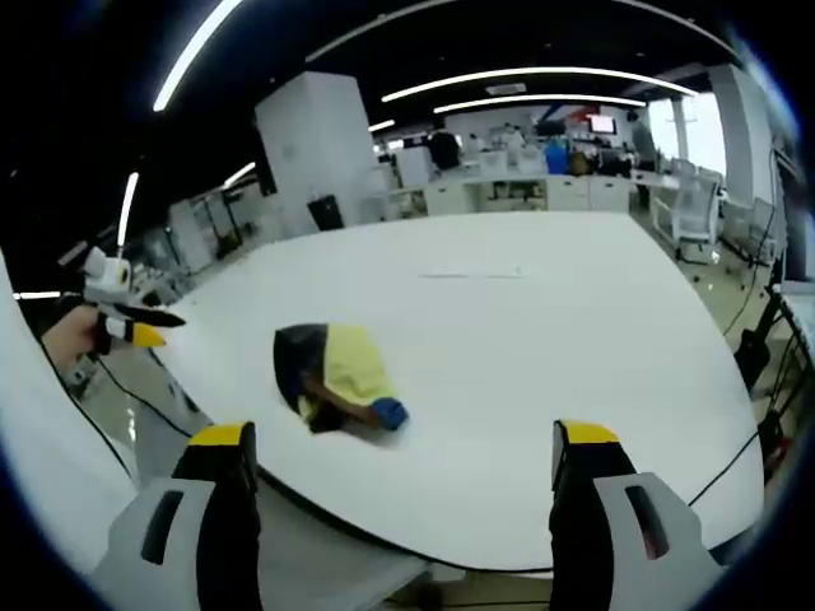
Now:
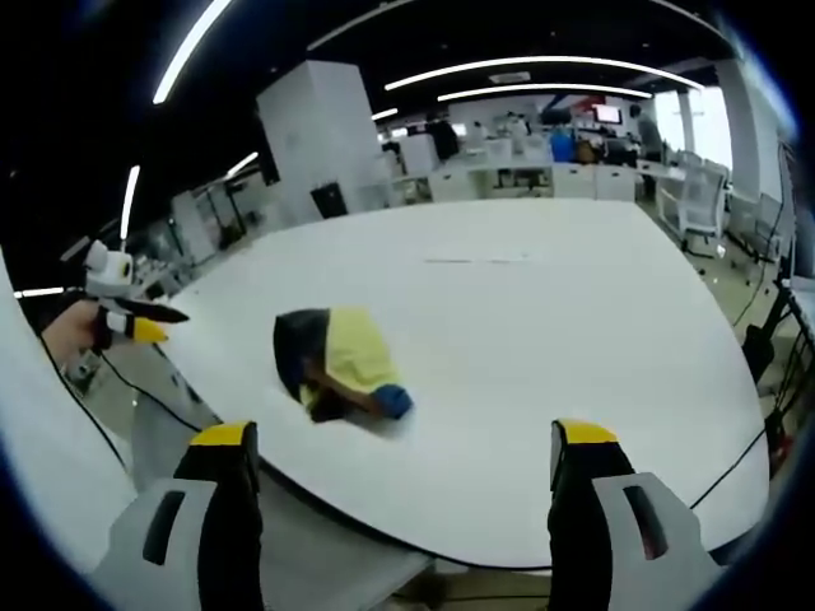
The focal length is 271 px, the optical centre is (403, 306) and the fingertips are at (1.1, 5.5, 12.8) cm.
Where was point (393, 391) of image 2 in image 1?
[390, 404]
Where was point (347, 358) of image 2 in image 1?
[344, 372]
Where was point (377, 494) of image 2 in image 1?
[374, 501]
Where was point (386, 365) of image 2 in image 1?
[383, 379]
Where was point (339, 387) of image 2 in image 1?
[337, 400]
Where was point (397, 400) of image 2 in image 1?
[394, 412]
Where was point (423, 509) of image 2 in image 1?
[419, 515]
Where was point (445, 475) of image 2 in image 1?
[440, 483]
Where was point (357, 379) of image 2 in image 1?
[354, 393]
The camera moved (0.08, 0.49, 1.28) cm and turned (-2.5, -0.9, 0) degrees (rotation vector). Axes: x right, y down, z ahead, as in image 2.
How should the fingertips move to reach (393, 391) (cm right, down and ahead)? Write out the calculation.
In image 1: (390, 404)
Lens distortion: small
Corrected for the turn = (390, 404) rotated by (2.5, 0.9, 0) degrees = (394, 391)
Disparity in x = 394 − 393 = 1 px, too small to triangulate
Depth ≈ 32.5 cm
Right of the camera ≈ -1.2 cm
Down from the camera ≈ 10.5 cm
Offset = (right, down, depth) − fingertips = (-1.2, 10.5, 32.5) − (1.1, 5.5, 12.8) = (-2.3, 5.0, 19.7) cm
Is that point where the fingertips would close? no
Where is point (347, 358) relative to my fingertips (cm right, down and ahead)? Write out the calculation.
In image 1: (344, 372)
Lens distortion: small
Corrected for the turn = (344, 372) rotated by (2.5, 0.9, 0) degrees = (349, 359)
Disparity in x = 349 − 347 = 2 px, too small to triangulate
Depth ≈ 37.1 cm
Right of the camera ≈ -7.9 cm
Down from the camera ≈ 7.3 cm
Offset = (right, down, depth) − fingertips = (-7.9, 7.3, 37.1) − (1.1, 5.5, 12.8) = (-9.0, 1.8, 24.3) cm
Is that point where the fingertips would close? no
